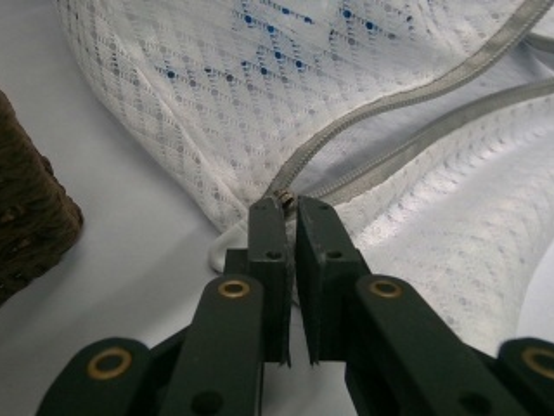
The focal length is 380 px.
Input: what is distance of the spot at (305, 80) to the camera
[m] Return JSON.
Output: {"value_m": 0.144}
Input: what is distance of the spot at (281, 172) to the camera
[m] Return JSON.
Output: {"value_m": 0.114}
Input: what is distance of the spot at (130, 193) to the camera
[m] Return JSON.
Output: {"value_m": 0.117}
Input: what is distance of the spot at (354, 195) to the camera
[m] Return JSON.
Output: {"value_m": 0.105}
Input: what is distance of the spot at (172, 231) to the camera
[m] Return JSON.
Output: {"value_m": 0.112}
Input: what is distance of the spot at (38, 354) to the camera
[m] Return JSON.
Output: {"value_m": 0.090}
